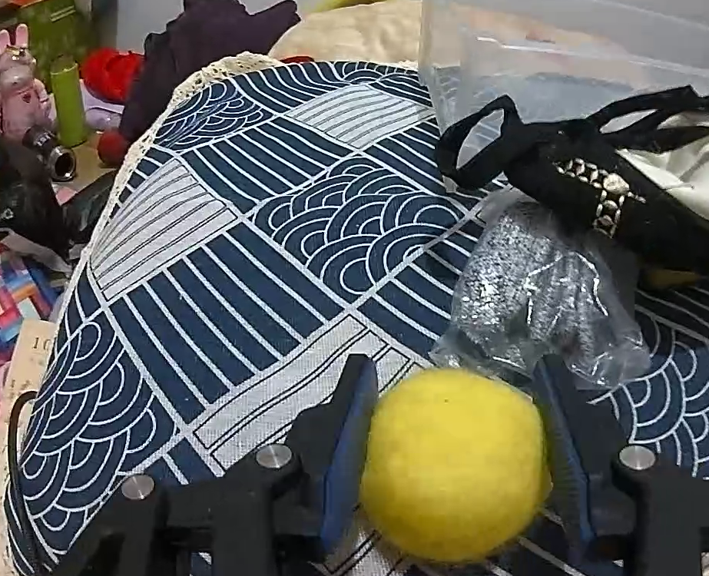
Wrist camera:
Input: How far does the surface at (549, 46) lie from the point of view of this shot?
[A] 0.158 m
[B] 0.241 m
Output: A
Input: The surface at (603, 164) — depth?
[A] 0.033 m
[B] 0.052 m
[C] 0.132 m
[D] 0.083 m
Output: C
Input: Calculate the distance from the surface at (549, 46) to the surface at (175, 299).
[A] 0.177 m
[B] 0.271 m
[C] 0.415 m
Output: A
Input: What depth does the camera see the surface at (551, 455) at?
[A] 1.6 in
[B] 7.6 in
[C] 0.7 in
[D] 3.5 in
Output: D
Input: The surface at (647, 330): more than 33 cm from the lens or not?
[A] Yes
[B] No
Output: B
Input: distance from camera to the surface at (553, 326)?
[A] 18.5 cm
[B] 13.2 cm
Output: B
